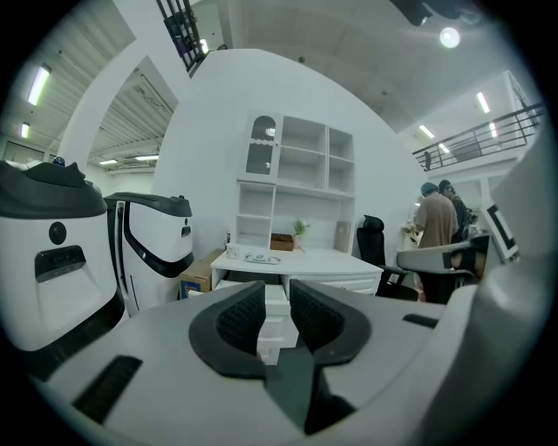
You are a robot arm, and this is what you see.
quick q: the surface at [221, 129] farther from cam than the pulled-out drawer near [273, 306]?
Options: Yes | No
Yes
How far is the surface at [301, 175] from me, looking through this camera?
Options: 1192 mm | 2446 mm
1192 mm
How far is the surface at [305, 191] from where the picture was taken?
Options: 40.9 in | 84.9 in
40.9 in
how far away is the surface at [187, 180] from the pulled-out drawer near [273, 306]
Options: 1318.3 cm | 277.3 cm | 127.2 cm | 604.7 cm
127.2 cm
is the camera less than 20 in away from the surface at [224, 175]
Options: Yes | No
No
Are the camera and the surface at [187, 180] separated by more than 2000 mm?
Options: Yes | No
No
